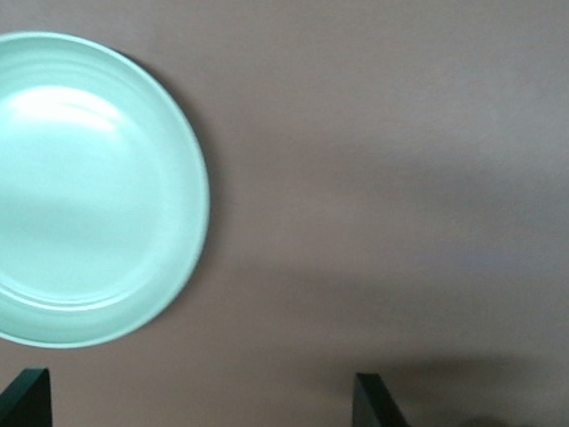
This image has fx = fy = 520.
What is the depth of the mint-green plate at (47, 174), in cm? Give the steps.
Physical span ≈ 19.8 cm
Edges: (47, 33), (47, 346)
Span in the image = 346 - 33 = 313 px
Distance from the camera = focal length × physical span / span in the image = 520 × 19.8 / 313 = 32.9 cm
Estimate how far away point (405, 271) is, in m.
0.349
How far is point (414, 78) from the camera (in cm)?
32.4
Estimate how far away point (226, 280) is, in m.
0.352
